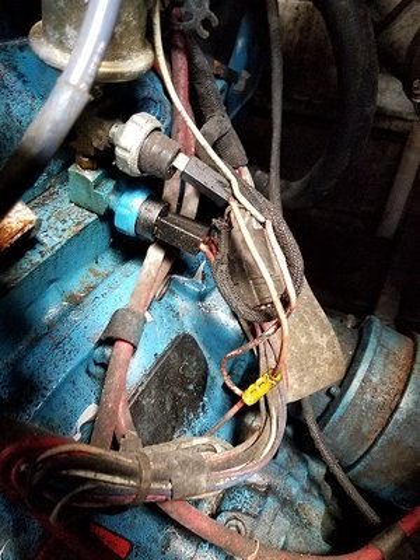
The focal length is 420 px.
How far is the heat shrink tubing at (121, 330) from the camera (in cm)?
26.2
